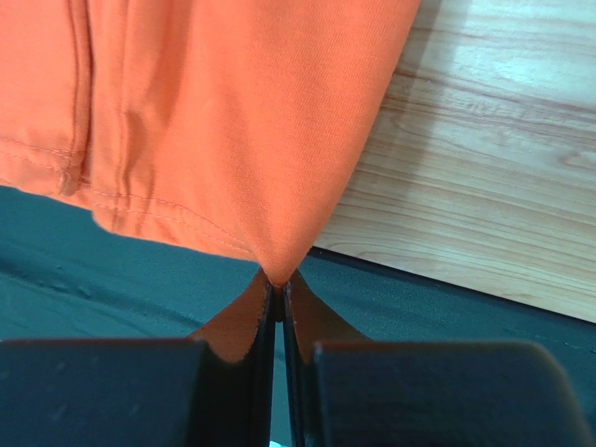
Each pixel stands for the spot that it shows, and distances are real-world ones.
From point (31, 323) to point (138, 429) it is 23.9 centimeters.
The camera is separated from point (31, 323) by 21.9 centimeters.
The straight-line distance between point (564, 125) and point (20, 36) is 18.5 centimeters.
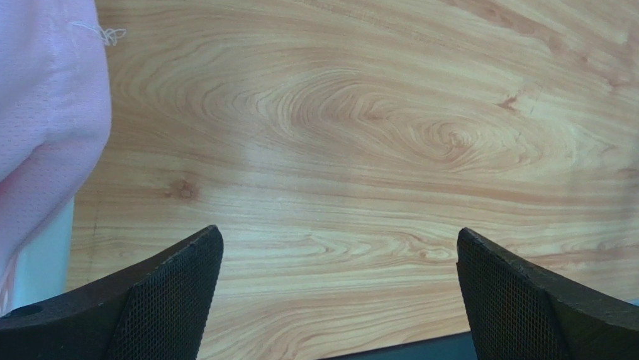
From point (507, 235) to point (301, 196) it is 21.3 centimeters.
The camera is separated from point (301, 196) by 25.6 centimeters.
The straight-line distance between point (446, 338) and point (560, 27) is 28.9 centimeters.
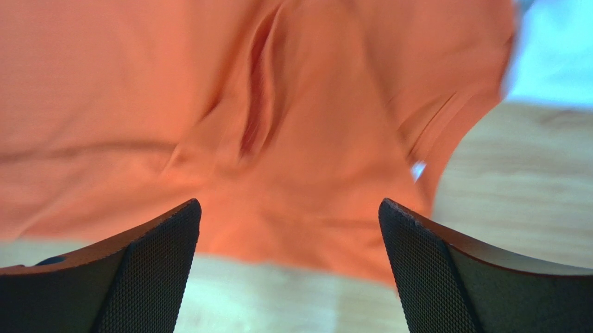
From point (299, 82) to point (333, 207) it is 11.0 centimeters.
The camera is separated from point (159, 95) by 25.1 centimeters.
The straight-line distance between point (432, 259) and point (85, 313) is 9.4 centimeters.
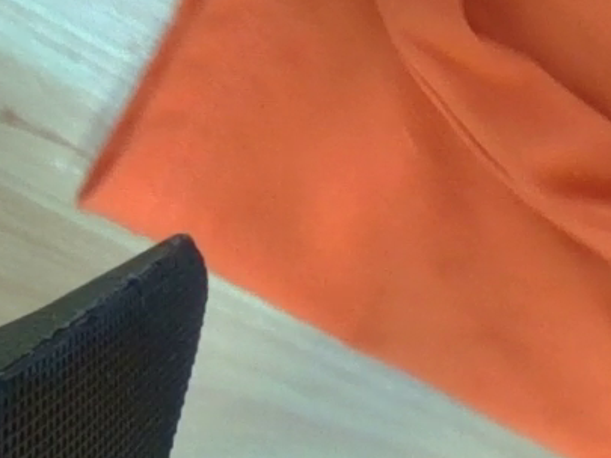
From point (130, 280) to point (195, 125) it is 11.5 centimeters.
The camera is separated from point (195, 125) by 23.9 centimeters.
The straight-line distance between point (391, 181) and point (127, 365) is 13.0 centimeters.
